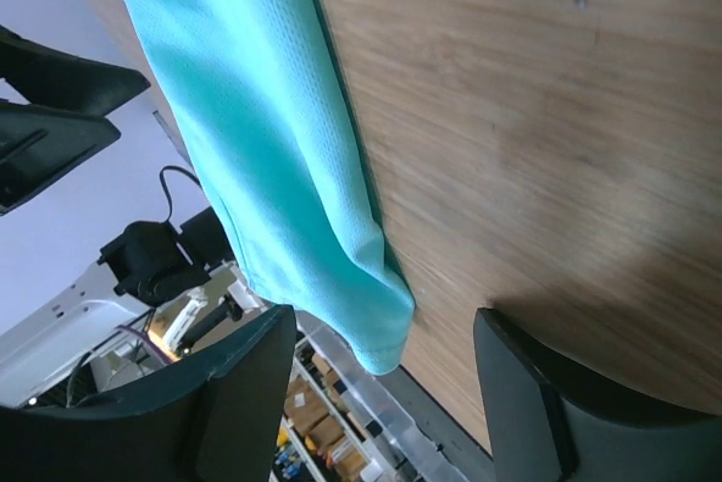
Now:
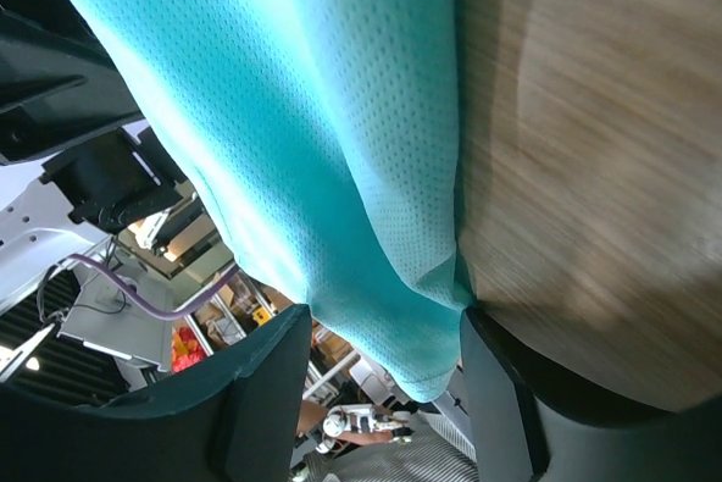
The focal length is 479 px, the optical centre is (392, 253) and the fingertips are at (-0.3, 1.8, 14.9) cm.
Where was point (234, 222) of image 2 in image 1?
[247, 247]
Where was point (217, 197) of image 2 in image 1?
[236, 223]
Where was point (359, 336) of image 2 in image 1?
[325, 309]
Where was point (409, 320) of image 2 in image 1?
[362, 300]
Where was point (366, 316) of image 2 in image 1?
[330, 293]
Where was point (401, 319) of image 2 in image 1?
[357, 299]
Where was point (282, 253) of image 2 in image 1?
[278, 258]
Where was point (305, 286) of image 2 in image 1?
[293, 281]
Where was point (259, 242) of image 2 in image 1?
[263, 258]
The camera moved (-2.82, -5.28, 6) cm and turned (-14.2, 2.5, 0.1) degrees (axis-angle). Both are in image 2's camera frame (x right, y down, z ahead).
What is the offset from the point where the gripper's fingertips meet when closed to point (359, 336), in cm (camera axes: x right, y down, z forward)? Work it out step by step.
Match in image 1: (325, 309)
Lens distortion: small
Without the rotation = (325, 309) rotated by (14.2, -2.5, -0.1) degrees = (303, 190)
Disparity in y = 190 − 336 = -146 px
Pixels from centre = 190 − 253 = -63 px
Depth = (focal length × move down − pixels from centre × move ahead) / disparity = (479 × (-5.28) − (-63) × 6) / (-146) = (-2529.12 − (-378)) / (-146) = -2151.12 / (-146) = 14.7 cm
Right of the camera = (x − centre x) × depth / focal length = (359 − 392) × 14.7 / 479 = -1.0 cm
Down from the camera = (y − centre y) × depth / focal length = (336 − 253) × 14.7 / 479 = 2.5 cm
From the fingertips = (right, down, depth) − fingertips = (-1.0, 2.5, 14.7) − (-0.3, 1.8, 14.9) = (-0.7, 0.7, -0.2) cm
If I closed now, would that point be between the fingertips? yes
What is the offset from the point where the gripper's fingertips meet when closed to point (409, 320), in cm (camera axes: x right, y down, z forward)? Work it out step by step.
Match in image 1: (362, 300)
Lens distortion: small
Without the rotation = (362, 300) rotated by (14.2, -2.5, -0.1) degrees = (341, 181)
Disparity in y = 181 − 320 = -139 px
Pixels from centre = 181 − 253 = -72 px
Depth = (focal length × move down − pixels from centre × move ahead) / disparity = (479 × (-5.28) − (-72) × 6) / (-139) = (-2529.12 − (-432)) / (-139) = -2097.12 / (-139) = 15.1 cm
Right of the camera = (x − centre x) × depth / focal length = (409 − 392) × 15.1 / 479 = 0.5 cm
Down from the camera = (y − centre y) × depth / focal length = (320 − 253) × 15.1 / 479 = 2.1 cm
From the fingertips = (right, down, depth) − fingertips = (0.5, 2.1, 15.1) − (-0.3, 1.8, 14.9) = (0.8, 0.3, 0.2) cm
If I closed now, would that point be between the fingertips? yes
